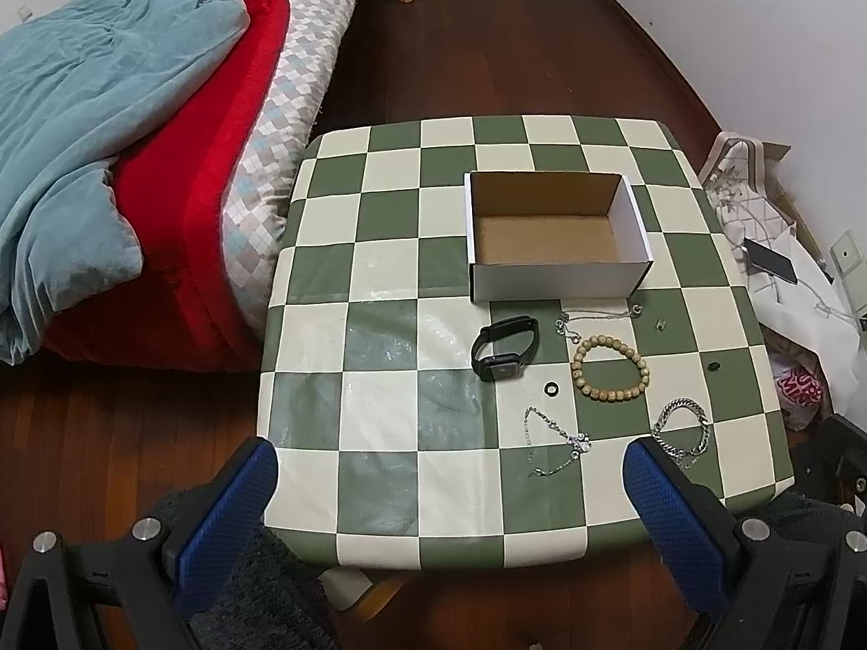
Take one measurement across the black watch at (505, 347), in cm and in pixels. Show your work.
Actual span ≈ 5.5 cm
Endpoints: (498, 321), (513, 376)
Apparent span = sqrt((513 - 498)^2 + (376 - 321)^2) = 57 px
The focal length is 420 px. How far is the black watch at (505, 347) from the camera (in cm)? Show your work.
Depth = focal length * actual span / apparent span = 420 * 5.5 / 57 = 40.5 cm
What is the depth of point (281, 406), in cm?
39.5
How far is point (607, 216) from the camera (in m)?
0.475
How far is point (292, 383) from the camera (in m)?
0.406
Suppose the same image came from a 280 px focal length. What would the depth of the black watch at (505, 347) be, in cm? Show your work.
Depth = focal length * actual span / apparent span = 280 * 5.5 / 57 = 27.0 cm
